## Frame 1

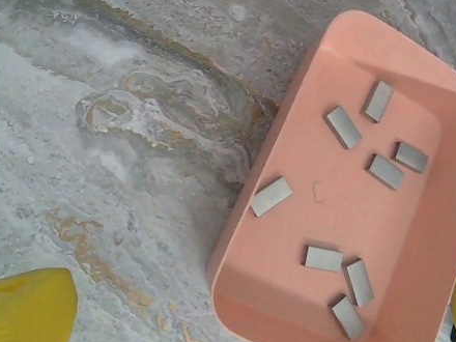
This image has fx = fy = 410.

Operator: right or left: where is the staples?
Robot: Right
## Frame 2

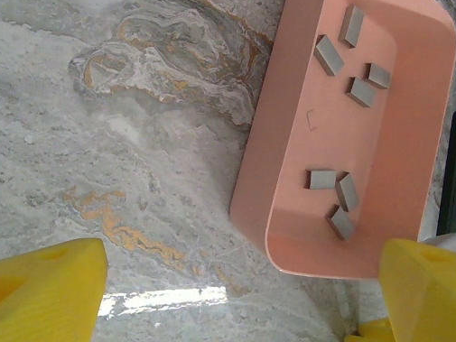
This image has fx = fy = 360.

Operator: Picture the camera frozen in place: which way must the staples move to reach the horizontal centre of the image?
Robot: Left
